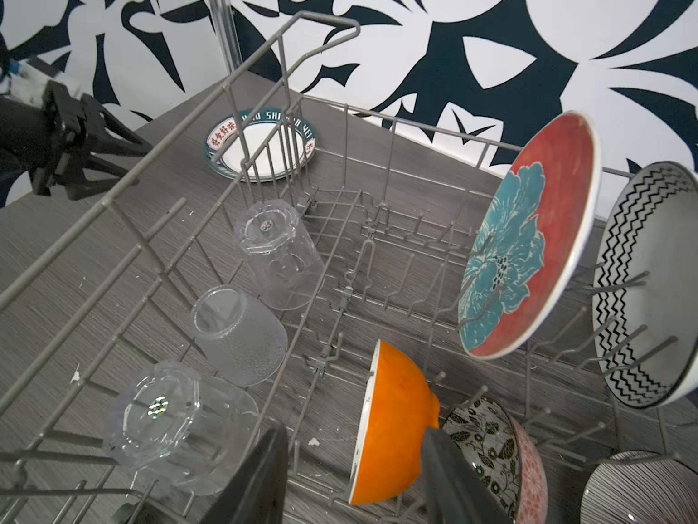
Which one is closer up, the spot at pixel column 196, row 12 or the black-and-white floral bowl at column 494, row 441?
The black-and-white floral bowl at column 494, row 441.
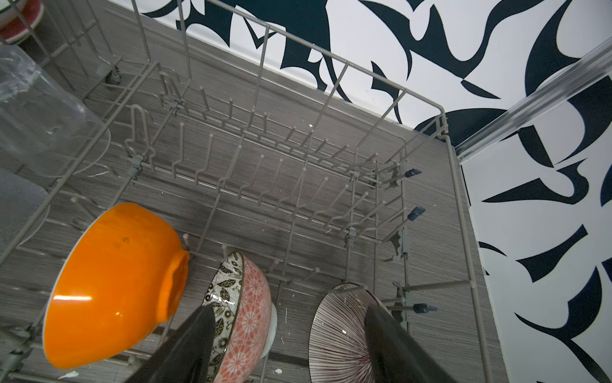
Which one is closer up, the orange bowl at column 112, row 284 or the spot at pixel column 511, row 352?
The orange bowl at column 112, row 284.
